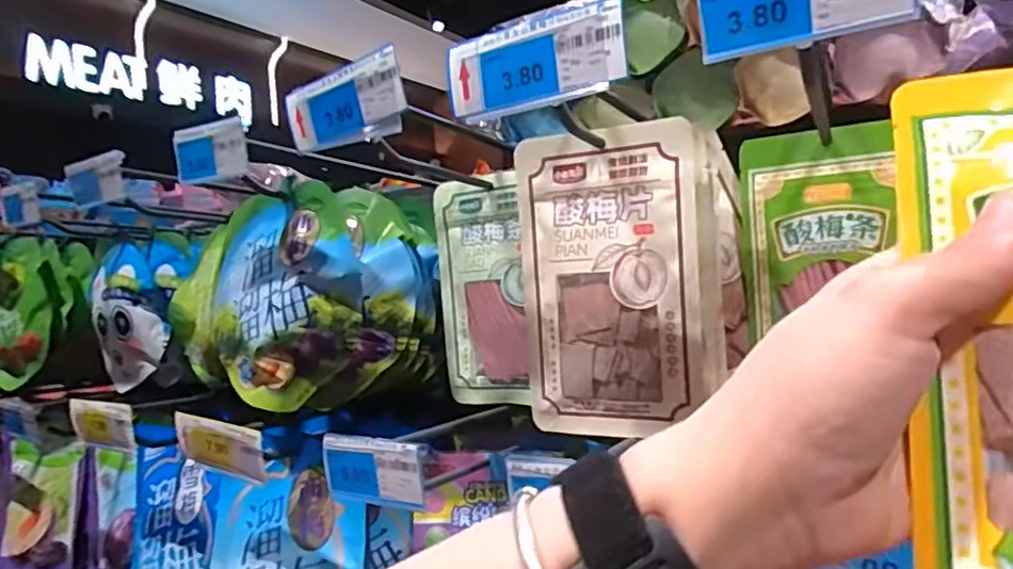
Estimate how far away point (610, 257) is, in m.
0.388
